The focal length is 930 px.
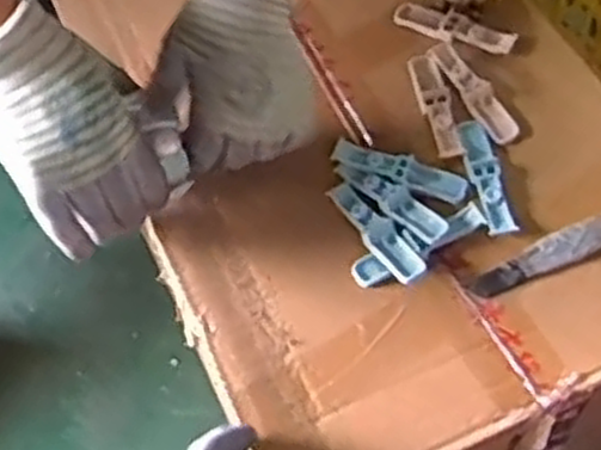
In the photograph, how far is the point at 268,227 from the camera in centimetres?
66.3

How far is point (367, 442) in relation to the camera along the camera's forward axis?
579 millimetres

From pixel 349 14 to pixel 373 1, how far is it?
0.078 ft

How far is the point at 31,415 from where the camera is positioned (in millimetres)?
926

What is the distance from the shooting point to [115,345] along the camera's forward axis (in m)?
0.965

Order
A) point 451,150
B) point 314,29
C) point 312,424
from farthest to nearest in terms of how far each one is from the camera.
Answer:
point 314,29
point 451,150
point 312,424

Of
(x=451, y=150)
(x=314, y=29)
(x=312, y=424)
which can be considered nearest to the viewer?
(x=312, y=424)

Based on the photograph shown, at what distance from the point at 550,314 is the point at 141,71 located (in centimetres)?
36.6

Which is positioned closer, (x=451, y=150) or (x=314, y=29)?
(x=451, y=150)

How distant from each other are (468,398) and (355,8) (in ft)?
1.090

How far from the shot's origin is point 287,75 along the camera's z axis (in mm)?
647

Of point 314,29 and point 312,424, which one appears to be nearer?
point 312,424

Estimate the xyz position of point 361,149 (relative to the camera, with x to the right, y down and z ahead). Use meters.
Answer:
(0.044, -0.056, 0.686)

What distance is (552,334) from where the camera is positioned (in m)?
0.621

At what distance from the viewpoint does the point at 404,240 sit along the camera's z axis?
2.106 feet

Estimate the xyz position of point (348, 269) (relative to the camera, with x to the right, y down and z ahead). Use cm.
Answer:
(3.3, 3.0, 64.7)

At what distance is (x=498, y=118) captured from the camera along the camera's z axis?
2.282ft

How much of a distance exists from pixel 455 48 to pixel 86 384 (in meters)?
0.500

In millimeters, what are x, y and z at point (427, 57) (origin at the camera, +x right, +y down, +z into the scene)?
(98, -130, 725)

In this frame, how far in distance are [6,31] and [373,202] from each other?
27.2 cm

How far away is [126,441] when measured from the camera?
92.0 cm

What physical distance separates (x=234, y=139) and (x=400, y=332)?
0.171 metres
